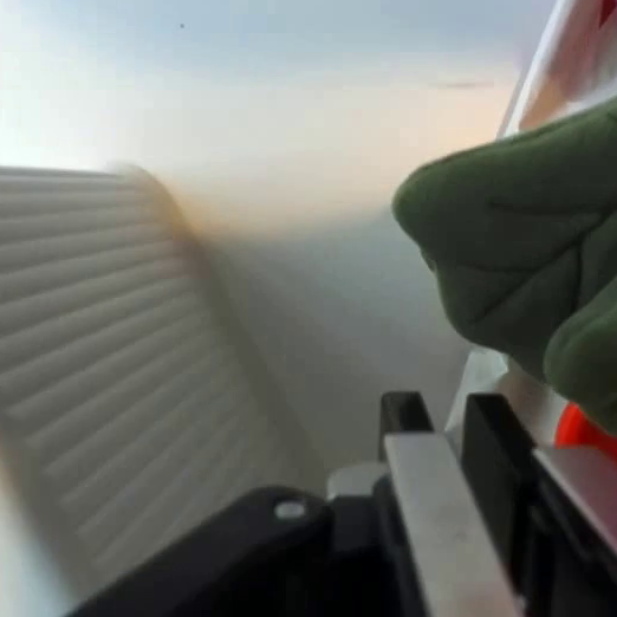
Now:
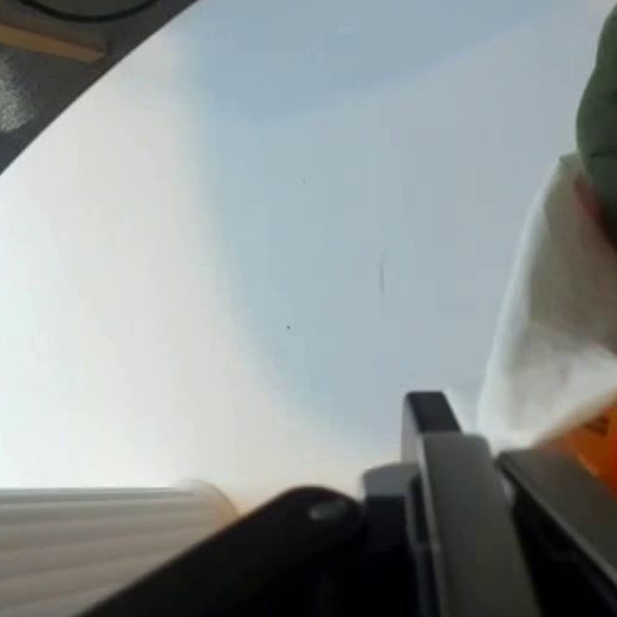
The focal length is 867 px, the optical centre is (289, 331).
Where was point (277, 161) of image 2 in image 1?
out of view
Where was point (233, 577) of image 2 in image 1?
on the gripper
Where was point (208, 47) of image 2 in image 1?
out of view
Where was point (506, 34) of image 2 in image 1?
out of view
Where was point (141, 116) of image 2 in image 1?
out of view
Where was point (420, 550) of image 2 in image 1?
on the gripper
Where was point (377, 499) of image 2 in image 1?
on the gripper
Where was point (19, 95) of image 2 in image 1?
out of view
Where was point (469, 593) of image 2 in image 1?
on the gripper
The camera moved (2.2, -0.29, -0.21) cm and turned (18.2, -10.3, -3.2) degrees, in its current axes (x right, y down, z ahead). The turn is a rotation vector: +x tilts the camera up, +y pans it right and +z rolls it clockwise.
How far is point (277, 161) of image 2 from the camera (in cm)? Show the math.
Match in image 1: out of view, so can't triangulate
Depth by eye ~ 33.2 cm
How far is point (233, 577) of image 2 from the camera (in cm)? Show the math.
Match in image 1: it moves with the camera, so can't triangulate
Depth by eye ~ 10.1 cm
